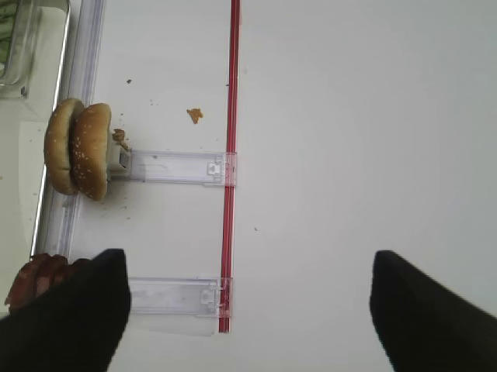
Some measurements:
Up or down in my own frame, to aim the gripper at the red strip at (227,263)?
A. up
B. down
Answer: B.
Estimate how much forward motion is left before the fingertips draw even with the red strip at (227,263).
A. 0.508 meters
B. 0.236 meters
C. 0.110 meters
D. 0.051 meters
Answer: B.
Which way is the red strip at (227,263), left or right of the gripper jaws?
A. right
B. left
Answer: B.
